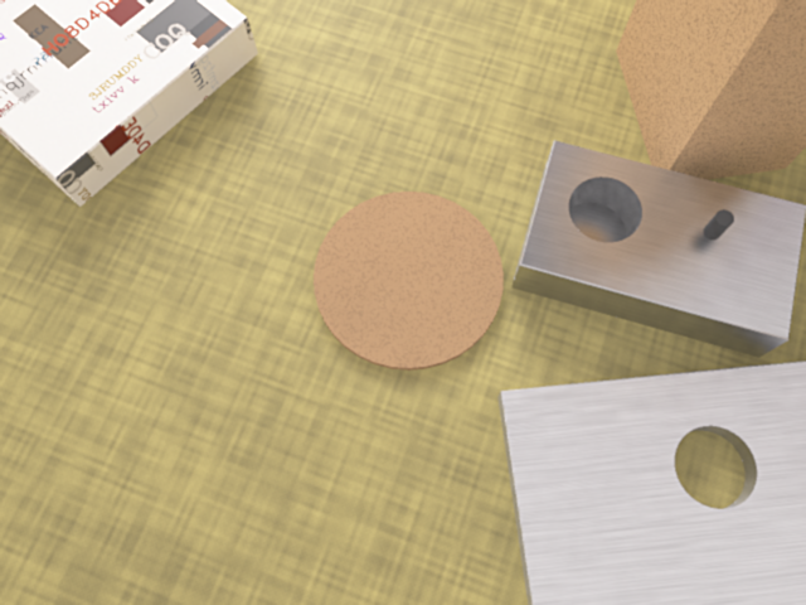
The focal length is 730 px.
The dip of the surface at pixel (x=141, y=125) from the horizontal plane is 90°.
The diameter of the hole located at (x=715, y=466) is 3.3 centimeters.
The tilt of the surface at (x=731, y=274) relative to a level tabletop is 0°.
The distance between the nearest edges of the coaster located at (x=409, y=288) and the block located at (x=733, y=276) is 0.4 centimeters.
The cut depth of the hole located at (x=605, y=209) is 2.4 centimeters.
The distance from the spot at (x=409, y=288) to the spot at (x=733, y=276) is 13.6 centimeters.
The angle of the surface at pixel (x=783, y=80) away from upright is 0°.
